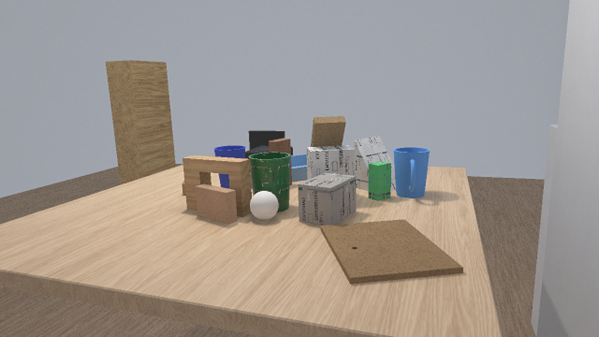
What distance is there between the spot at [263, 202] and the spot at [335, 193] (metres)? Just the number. 0.140
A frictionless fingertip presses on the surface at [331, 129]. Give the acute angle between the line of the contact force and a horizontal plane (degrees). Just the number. 36
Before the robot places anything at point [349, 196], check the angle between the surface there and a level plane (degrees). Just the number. 90
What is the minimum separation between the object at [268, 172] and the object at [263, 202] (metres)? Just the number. 0.008
